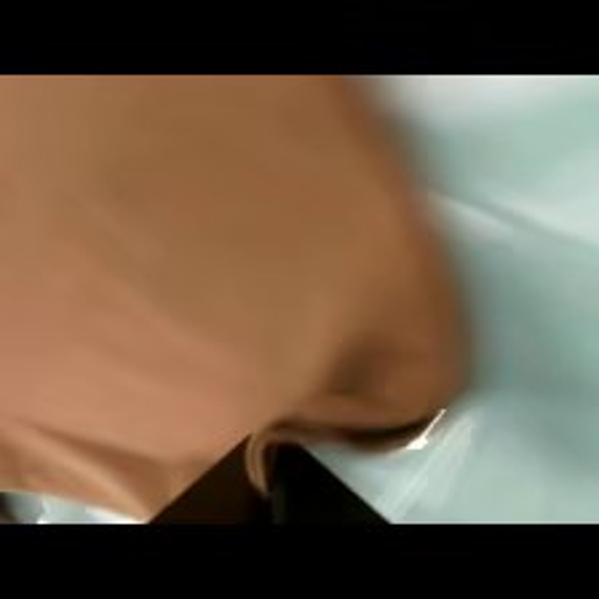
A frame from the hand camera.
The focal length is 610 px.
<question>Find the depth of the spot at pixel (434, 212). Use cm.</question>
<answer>14.0 cm</answer>
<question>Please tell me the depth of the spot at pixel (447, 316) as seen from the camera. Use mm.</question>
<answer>151 mm</answer>
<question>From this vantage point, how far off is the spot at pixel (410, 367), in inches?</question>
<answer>6.5 in</answer>
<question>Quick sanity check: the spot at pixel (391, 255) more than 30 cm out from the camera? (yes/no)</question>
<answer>no</answer>
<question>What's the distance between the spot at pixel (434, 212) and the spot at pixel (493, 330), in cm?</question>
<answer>3.1 cm</answer>
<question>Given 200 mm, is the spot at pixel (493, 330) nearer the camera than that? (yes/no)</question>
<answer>yes</answer>
